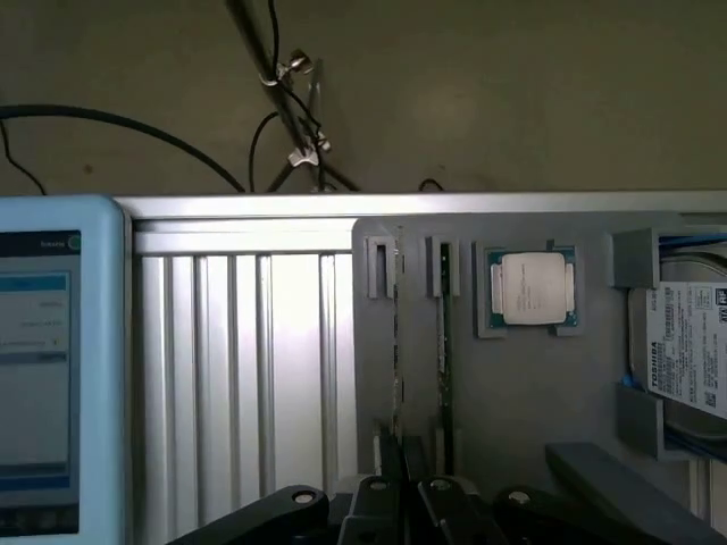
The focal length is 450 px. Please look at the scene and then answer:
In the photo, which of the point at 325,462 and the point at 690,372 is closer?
the point at 690,372

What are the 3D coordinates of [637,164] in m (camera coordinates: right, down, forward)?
(0.720, -0.298, 1.159)

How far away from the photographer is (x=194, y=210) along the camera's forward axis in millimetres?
279

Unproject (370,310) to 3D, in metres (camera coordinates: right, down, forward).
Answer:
(0.005, 0.020, 0.270)

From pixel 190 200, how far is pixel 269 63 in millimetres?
217

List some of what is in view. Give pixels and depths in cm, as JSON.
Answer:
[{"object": "grey holder", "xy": [534, 397], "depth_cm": 27.4}, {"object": "processor chip", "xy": [533, 287], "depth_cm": 26.1}, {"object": "hard drive", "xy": [687, 353], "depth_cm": 22.1}, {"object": "blue-edged tablet", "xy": [46, 363], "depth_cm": 24.4}]

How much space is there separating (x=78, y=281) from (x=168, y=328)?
0.189ft

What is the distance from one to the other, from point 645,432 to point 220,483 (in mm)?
254

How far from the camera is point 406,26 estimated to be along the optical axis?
1165 mm

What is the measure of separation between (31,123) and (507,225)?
1311 millimetres

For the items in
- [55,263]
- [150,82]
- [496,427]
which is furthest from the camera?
[150,82]

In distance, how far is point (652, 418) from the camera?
24.2cm

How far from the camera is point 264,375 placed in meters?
0.284

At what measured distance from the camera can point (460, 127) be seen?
115.6 centimetres

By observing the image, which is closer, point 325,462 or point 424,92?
point 325,462

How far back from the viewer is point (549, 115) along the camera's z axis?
1.162 meters

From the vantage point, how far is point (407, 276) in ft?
0.892

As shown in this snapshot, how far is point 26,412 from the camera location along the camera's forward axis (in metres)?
0.242
